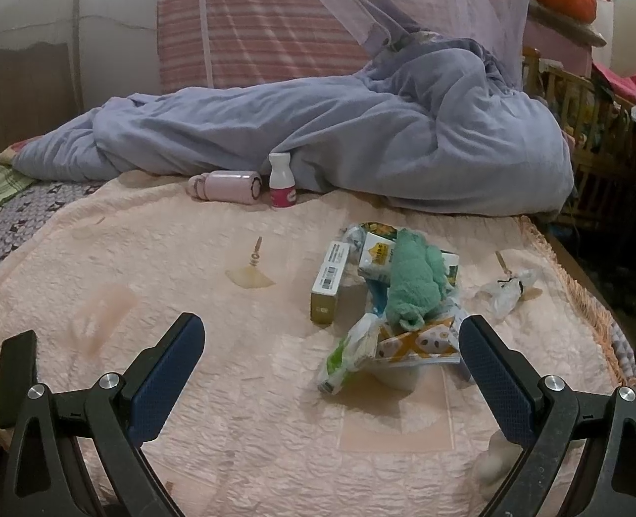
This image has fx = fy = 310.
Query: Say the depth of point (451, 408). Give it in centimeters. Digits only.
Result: 24.1
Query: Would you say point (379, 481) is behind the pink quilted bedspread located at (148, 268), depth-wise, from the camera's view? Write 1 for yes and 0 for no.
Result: 0
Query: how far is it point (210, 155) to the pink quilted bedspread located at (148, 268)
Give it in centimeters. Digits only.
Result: 28.8
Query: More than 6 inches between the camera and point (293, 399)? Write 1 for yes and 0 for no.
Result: 1
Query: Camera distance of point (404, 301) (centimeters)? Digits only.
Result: 27.3
